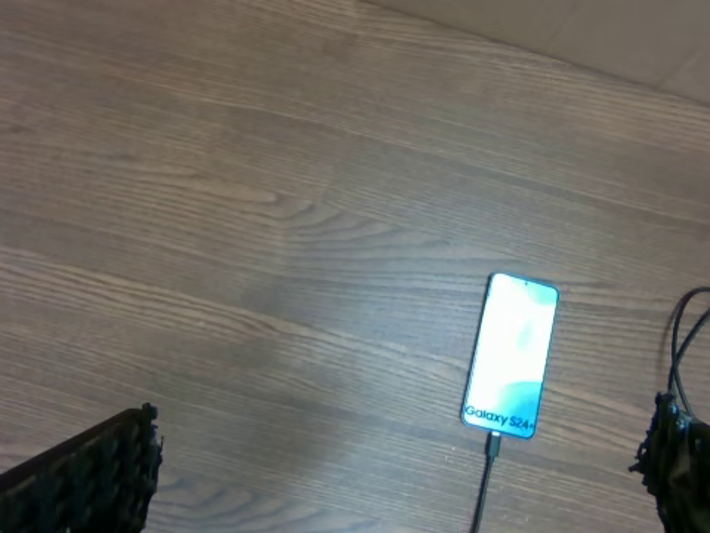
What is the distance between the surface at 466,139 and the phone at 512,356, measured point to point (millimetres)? My estimate is 241 millimeters.
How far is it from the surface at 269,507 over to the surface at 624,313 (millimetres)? ~413 millimeters
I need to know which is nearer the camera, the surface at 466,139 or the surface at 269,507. The nearer one is the surface at 269,507.
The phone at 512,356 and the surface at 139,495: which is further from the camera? The phone at 512,356 is the more distant one.
